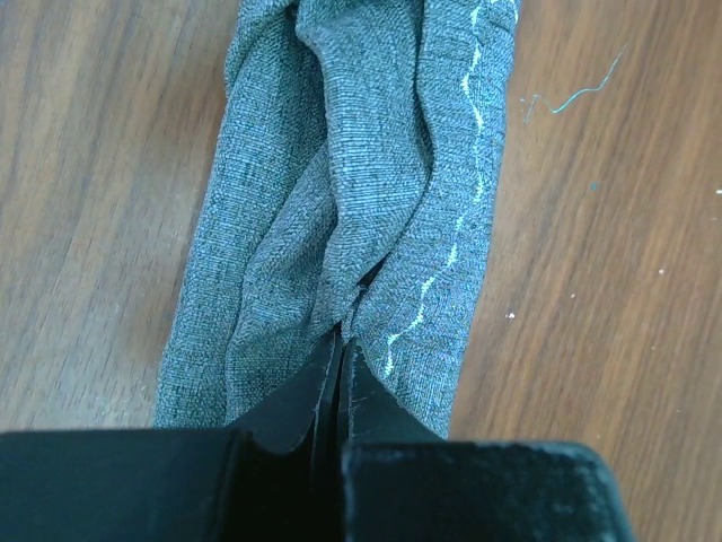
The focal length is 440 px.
[INFO] shallower of pixel (79, 447) and pixel (258, 230): pixel (79, 447)
[INFO] depth of pixel (147, 307): 5.6 inches
[INFO] pixel (229, 32) distance to camera: 5.6 inches
[INFO] pixel (134, 413) distance to camera: 5.6 inches
[INFO] lens-to-pixel (300, 235) distance: 5.2 inches
[INFO] depth of pixel (433, 368): 5.8 inches
